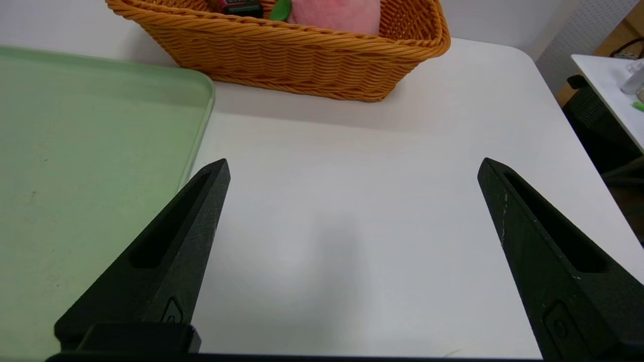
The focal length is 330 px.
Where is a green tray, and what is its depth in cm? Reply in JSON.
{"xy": [103, 118], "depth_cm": 29.7}
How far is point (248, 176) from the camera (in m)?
0.28
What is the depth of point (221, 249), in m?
0.24
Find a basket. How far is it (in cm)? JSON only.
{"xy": [294, 58], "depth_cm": 30.4}
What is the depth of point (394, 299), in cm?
23.4
